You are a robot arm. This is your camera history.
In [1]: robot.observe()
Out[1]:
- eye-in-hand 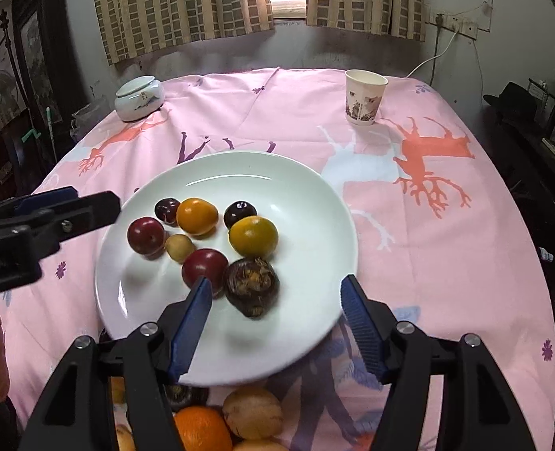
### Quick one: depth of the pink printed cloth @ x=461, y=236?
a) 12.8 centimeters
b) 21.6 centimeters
b

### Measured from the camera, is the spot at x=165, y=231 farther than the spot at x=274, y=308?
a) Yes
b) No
a

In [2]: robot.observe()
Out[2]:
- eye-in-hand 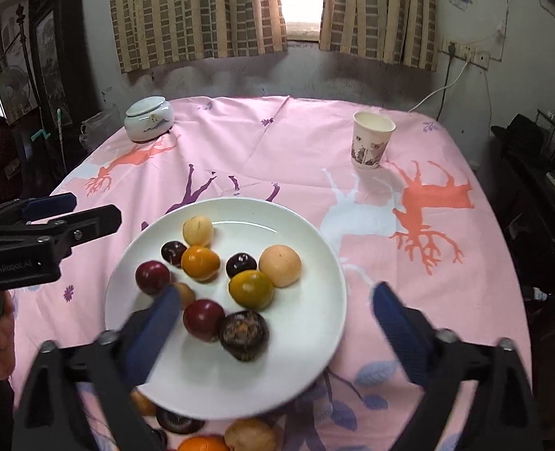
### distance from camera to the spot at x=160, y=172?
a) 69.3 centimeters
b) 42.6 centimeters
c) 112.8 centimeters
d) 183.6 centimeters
b

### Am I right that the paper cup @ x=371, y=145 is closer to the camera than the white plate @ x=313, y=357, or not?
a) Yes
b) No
b

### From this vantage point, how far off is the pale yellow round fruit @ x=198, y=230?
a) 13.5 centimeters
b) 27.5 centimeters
b

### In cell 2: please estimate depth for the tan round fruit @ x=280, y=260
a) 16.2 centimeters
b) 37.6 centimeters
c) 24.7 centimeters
c

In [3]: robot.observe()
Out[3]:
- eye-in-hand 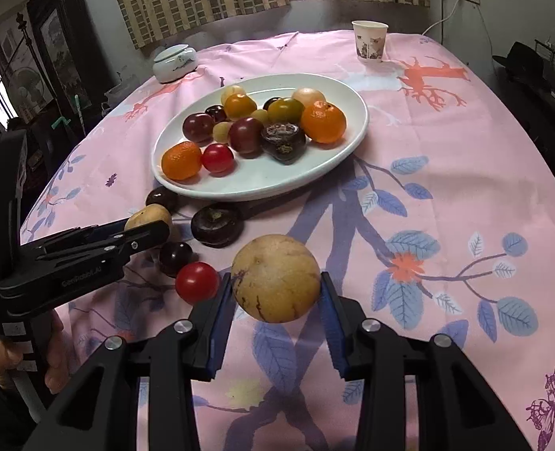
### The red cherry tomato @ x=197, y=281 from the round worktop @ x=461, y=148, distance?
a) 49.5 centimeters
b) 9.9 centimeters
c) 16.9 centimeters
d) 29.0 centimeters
d

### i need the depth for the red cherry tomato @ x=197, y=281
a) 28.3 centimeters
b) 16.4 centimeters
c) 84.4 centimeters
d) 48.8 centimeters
b

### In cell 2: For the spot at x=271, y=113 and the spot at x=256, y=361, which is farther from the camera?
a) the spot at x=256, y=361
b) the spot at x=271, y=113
b

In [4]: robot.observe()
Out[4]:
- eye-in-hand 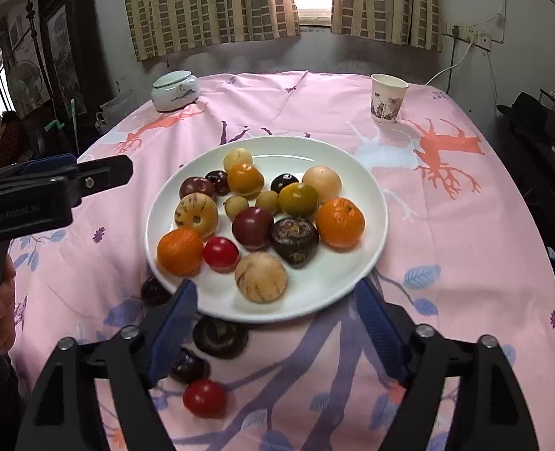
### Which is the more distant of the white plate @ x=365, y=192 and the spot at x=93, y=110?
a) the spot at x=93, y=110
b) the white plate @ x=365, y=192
a

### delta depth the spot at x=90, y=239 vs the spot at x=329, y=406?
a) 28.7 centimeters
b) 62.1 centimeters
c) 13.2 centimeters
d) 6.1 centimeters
c

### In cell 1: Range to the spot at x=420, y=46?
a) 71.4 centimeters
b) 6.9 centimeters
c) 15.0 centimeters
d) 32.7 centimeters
a

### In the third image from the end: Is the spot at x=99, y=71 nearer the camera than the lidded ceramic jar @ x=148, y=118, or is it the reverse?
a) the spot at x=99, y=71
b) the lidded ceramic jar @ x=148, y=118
b

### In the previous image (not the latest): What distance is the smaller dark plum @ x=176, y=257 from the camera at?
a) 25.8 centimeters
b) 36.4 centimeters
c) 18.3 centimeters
c

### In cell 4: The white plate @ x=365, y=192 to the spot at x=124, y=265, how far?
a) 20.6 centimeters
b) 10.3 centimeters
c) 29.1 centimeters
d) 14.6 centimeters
c

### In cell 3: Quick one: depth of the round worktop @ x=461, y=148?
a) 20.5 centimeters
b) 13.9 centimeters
a

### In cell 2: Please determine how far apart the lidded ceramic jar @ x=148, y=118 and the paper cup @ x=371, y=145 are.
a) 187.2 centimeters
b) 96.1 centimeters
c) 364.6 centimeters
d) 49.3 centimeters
d

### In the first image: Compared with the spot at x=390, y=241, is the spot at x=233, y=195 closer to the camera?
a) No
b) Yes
a

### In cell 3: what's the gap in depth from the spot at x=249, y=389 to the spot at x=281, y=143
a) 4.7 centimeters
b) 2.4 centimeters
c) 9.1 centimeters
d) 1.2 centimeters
c

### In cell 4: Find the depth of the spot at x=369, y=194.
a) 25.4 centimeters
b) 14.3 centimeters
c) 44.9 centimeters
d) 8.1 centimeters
a

